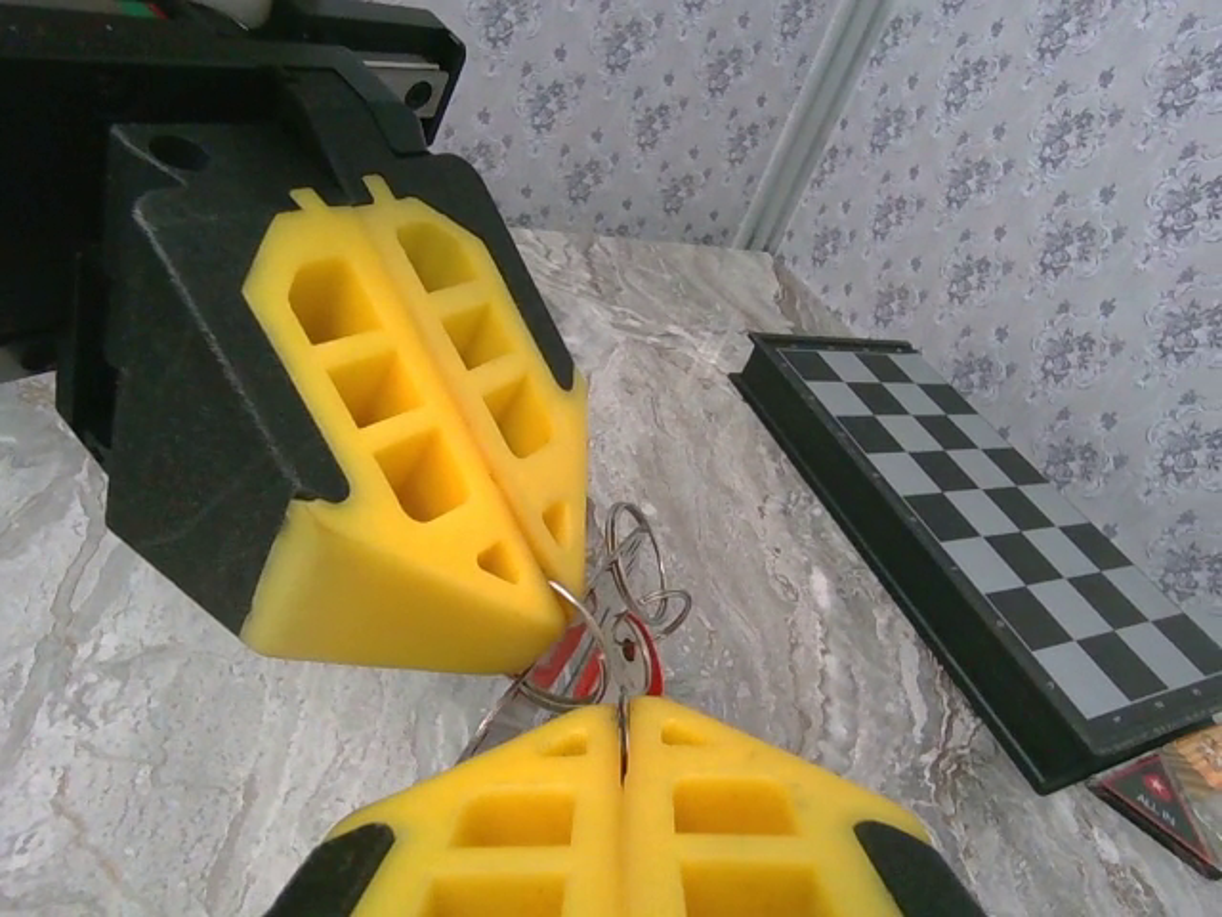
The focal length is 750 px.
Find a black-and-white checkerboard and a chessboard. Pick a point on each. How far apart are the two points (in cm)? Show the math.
Black-and-white checkerboard: pixel (1117, 654), depth ≈ 42.3 cm
Chessboard: pixel (1079, 663), depth ≈ 40.7 cm
Offset in the image plane ≈ 3.2 cm
Depth offset = 42.3 - 40.7 = 1.6 cm
Distance = sqrt(offset in the image plane^2 + depth offset^2) = sqrt(3.2^2 + 1.6^2) = 3.6 cm
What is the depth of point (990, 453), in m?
0.559
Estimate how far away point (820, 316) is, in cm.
75.2
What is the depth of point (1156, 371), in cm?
54.7
